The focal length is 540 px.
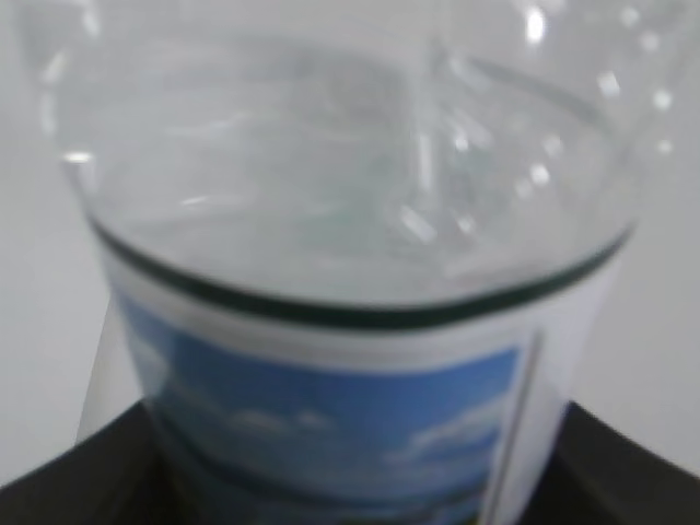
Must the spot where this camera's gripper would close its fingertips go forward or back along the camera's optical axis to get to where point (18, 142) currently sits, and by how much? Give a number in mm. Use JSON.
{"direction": "forward", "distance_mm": 259}

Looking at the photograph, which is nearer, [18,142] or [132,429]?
[132,429]

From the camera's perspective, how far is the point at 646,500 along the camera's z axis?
62mm

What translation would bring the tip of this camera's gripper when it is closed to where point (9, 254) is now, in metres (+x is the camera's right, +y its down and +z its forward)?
(-0.233, -0.017, 0.248)

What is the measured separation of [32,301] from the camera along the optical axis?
1.267 ft

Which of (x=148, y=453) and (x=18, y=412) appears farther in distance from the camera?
(x=18, y=412)

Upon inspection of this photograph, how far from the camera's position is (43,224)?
0.40m

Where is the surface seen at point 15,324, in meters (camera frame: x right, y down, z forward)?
(-0.231, 0.056, 0.371)

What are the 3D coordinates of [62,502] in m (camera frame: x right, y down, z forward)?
(-0.033, 0.030, 0.062)

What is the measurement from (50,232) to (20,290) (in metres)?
0.05

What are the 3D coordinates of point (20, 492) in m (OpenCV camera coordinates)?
(-0.040, 0.030, 0.065)

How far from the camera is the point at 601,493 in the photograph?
6.3 centimetres

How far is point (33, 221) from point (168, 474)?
14.94 inches

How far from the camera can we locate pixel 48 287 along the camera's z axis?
0.40 m

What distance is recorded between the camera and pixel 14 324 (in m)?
0.37

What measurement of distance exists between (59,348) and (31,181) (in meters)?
0.13

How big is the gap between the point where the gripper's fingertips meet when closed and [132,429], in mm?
52

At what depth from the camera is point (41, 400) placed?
0.39 metres

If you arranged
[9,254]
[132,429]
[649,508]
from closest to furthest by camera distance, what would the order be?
[649,508], [132,429], [9,254]

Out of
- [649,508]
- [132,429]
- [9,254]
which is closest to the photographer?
[649,508]

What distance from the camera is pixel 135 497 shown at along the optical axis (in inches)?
2.52

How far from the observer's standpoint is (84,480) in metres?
0.07

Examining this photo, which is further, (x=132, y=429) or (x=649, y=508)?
(x=132, y=429)

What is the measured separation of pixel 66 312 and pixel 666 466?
435mm

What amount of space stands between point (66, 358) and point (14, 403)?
0.169 feet

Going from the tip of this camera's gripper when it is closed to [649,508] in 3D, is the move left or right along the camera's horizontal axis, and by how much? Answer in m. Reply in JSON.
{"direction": "right", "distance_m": 0.034}
